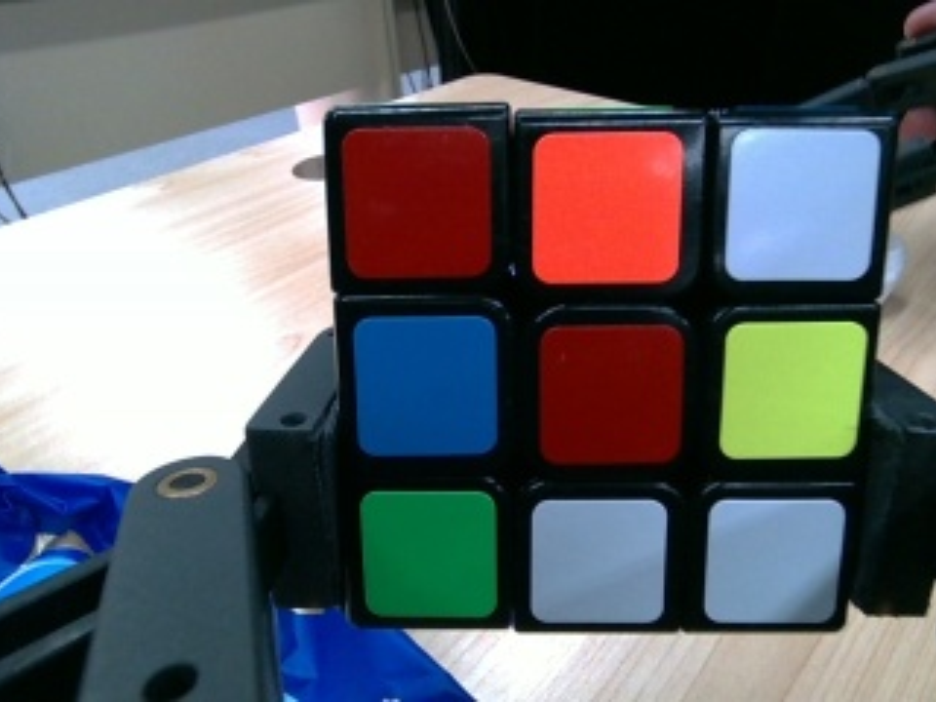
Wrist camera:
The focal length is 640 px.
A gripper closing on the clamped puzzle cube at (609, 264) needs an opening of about 5.9cm.
